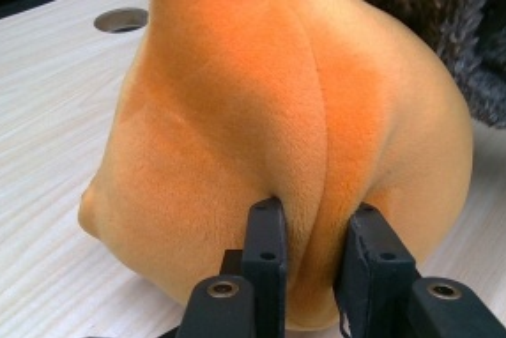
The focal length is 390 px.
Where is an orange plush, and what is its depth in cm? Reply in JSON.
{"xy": [292, 101], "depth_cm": 8.7}
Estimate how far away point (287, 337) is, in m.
0.158
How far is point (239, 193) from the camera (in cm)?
9.9
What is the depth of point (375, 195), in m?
0.100
